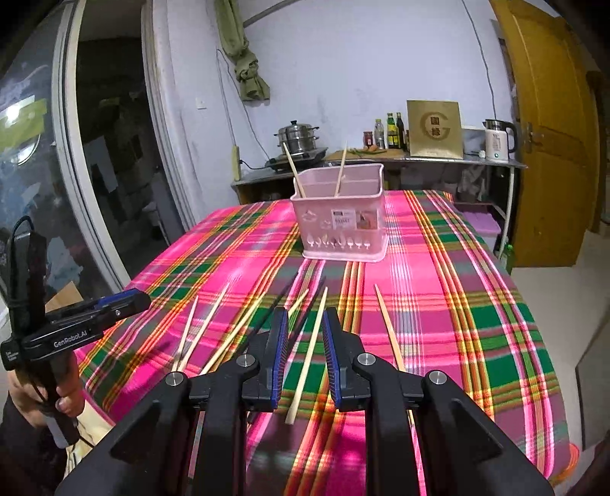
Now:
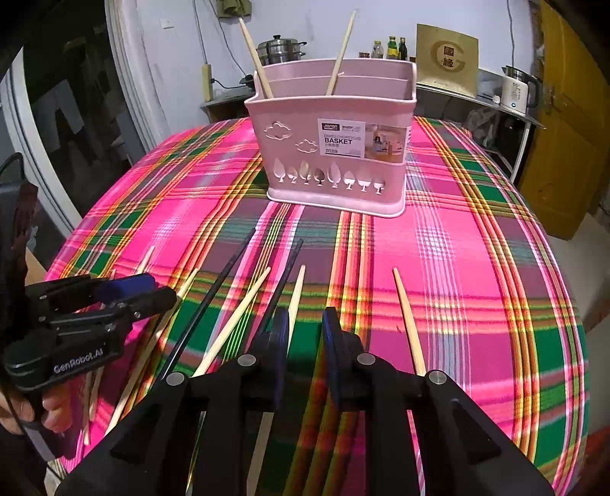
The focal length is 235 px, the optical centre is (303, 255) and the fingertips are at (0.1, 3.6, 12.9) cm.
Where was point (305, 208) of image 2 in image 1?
[326, 261]
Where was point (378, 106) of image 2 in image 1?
[361, 200]
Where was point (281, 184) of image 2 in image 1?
[311, 247]
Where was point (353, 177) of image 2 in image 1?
[352, 241]
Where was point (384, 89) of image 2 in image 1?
[365, 188]
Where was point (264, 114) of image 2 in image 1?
[301, 206]
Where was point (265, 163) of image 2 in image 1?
[302, 235]
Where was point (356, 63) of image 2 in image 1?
[351, 170]
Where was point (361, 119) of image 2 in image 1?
[353, 208]
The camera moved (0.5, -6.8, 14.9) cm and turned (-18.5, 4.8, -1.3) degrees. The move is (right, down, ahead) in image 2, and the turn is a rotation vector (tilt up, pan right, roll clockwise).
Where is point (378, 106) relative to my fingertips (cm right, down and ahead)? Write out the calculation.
Same point in image 1: (361, 200)
Lens distortion: too large to triangulate
Depth ≈ 13.6 cm
Right of the camera ≈ 5.3 cm
Down from the camera ≈ -10.6 cm
Offset = (right, down, depth) - fingertips = (5.3, -10.6, 13.6) - (0.1, 3.6, 12.9) = (5.2, -14.2, 0.7) cm
Is that point where the fingertips would close? no
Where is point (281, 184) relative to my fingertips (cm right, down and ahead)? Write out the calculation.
Same point in image 1: (311, 247)
Lens distortion: too large to triangulate
Depth ≈ 23.0 cm
Right of the camera ≈ -2.3 cm
Down from the camera ≈ -7.3 cm
Offset = (right, down, depth) - fingertips = (-2.3, -7.3, 23.0) - (0.1, 3.6, 12.9) = (-2.4, -10.9, 10.1) cm
Is that point where the fingertips would close? no
